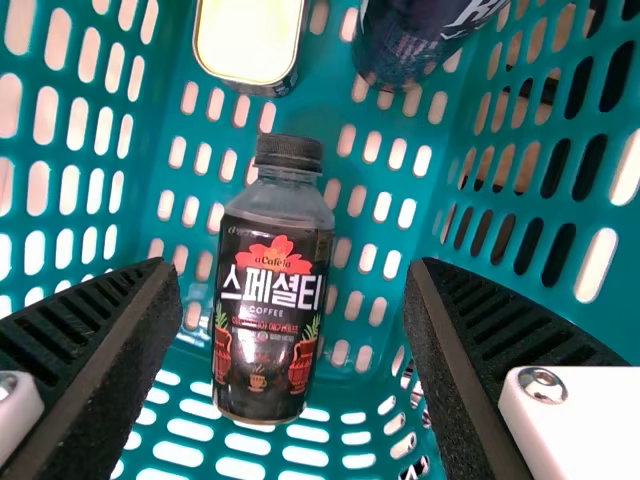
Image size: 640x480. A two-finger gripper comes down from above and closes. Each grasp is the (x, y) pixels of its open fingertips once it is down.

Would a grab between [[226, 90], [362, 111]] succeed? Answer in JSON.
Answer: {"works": false, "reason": "misses"}

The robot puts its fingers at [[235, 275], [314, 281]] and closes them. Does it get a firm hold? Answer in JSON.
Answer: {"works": false, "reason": "too_narrow"}

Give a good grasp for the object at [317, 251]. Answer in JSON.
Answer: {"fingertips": [[203, 267], [345, 283]]}

